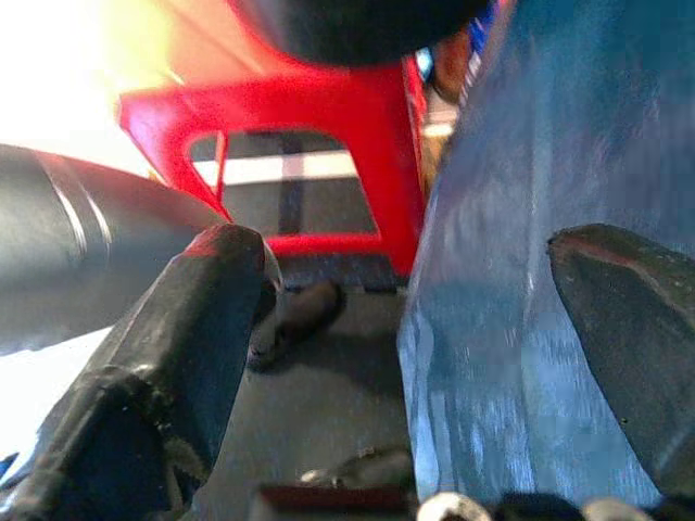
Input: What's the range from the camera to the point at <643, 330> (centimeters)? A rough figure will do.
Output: 7 cm
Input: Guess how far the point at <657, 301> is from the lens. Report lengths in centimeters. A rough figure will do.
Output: 7 cm
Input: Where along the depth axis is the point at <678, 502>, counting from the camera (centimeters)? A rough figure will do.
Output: 7 cm
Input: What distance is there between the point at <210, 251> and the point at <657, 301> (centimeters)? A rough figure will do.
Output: 7 cm
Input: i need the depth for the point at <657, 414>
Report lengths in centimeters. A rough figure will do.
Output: 7 cm
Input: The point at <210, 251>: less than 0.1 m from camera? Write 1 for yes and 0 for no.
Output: 1
